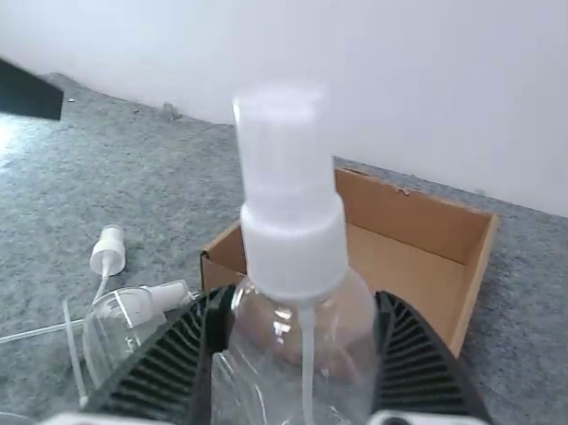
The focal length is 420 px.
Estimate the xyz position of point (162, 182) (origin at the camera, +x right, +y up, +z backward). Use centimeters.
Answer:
(-13.0, 3.2, -44.5)

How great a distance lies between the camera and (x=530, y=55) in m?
0.369

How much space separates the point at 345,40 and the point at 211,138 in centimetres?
20.1

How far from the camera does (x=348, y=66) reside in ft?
1.499

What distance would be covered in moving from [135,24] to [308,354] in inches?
23.25

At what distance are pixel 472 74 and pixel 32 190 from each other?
44.7 centimetres

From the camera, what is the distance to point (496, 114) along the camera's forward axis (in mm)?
411

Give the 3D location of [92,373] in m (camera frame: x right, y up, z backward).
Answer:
(-0.115, -0.096, -0.250)

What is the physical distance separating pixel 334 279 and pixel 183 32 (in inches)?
20.51

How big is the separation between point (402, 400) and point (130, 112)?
59.8cm

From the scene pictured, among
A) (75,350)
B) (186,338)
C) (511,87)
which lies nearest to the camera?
(186,338)

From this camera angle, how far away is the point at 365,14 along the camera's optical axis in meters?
0.416

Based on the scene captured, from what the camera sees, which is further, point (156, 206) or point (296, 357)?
point (156, 206)

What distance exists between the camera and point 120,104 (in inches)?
24.50

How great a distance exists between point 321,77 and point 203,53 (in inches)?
6.58

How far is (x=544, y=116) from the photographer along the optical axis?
0.391 meters

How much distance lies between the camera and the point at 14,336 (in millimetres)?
272

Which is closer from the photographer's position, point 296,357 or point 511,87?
point 296,357

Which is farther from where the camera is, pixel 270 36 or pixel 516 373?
pixel 270 36

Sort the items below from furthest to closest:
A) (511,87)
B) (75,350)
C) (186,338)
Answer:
(511,87), (75,350), (186,338)

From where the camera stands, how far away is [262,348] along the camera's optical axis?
0.111 metres

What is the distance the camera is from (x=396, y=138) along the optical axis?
1.584 ft

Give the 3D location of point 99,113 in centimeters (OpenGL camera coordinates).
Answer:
(-26.0, 14.0, -59.0)
